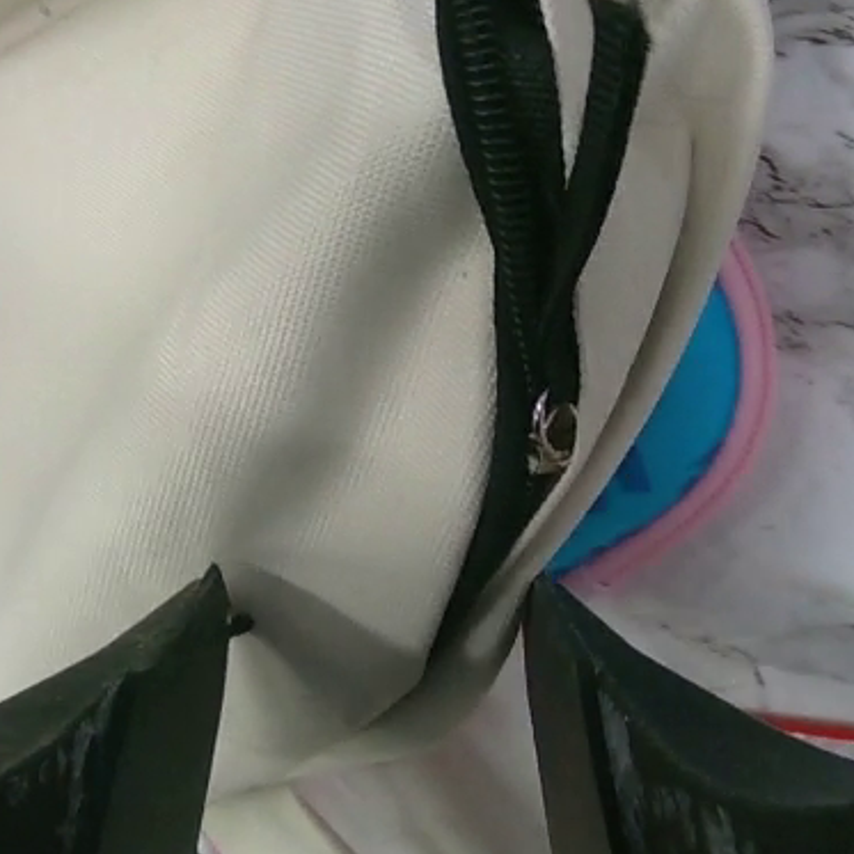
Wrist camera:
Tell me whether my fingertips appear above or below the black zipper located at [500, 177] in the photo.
below
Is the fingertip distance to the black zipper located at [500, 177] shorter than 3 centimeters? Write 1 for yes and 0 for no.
0
